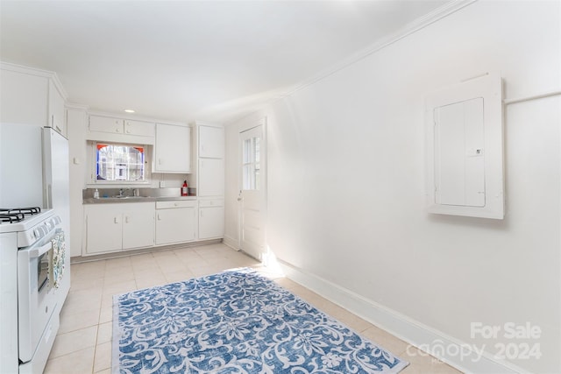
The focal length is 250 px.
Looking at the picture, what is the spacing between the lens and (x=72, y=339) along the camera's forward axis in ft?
6.51

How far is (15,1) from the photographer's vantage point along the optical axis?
166cm

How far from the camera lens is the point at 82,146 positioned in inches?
151

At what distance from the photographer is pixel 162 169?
4.70 meters

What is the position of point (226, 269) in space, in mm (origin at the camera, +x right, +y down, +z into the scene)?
(-765, 1170, 3580)

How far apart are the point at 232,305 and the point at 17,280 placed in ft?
5.38

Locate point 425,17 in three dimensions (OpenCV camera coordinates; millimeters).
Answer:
(1024, -1194, 1780)

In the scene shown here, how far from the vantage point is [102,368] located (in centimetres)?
168

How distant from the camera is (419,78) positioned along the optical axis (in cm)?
187

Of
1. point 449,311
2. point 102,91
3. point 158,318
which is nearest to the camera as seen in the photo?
point 449,311

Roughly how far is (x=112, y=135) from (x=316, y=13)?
395 cm

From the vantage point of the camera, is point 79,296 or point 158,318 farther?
point 79,296

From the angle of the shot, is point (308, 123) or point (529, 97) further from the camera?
point (308, 123)

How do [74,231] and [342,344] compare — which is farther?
[74,231]

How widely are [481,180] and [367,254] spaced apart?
108 cm

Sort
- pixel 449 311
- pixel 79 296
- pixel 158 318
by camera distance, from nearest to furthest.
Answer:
pixel 449 311
pixel 158 318
pixel 79 296

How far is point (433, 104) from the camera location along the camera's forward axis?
68.1 inches

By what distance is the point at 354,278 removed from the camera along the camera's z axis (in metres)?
2.38

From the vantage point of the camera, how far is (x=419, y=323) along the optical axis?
6.10ft

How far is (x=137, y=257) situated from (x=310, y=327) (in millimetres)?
3383

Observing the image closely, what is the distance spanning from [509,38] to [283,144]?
2.32 m

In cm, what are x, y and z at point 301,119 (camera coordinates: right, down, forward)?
(25, -82, 305)

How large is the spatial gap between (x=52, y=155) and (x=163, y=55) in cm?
126
